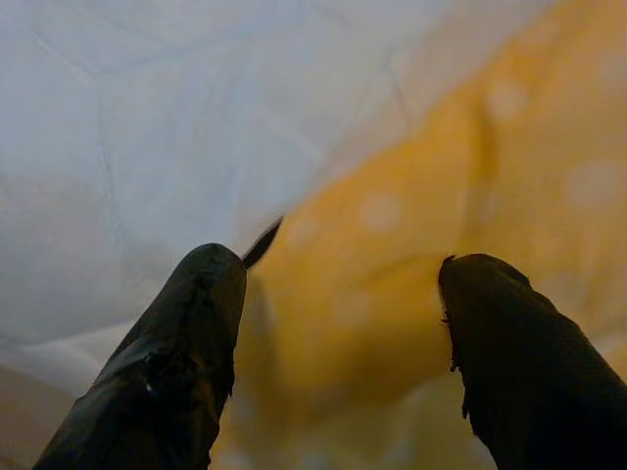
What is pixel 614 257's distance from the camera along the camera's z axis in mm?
96

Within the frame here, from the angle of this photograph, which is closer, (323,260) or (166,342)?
(166,342)

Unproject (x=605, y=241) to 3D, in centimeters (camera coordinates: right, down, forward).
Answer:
(7.2, 0.2, 9.7)

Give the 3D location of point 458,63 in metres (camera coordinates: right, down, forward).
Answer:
(0.050, -0.058, 0.136)

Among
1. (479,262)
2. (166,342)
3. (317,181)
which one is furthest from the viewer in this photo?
(317,181)

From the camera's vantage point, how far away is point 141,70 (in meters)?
0.147

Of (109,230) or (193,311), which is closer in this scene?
(193,311)

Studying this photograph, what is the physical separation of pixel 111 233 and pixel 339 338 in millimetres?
86

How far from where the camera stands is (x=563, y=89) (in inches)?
4.01

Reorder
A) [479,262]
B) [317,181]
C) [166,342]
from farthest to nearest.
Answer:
1. [317,181]
2. [479,262]
3. [166,342]

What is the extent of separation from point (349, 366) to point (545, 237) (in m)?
0.060

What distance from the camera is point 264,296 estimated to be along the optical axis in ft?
0.385

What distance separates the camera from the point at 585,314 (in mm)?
98

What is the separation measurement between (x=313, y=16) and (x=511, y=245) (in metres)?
0.113

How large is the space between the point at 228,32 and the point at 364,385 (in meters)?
0.134

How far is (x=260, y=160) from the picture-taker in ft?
0.442

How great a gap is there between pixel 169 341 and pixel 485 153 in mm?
87

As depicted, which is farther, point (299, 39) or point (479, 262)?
point (299, 39)

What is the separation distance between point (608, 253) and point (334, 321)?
0.070 meters

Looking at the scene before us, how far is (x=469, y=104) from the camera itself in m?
0.110

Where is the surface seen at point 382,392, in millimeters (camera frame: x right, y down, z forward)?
(19, 43, 106)

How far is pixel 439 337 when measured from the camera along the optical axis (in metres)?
0.103

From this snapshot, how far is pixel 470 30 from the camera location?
0.139m
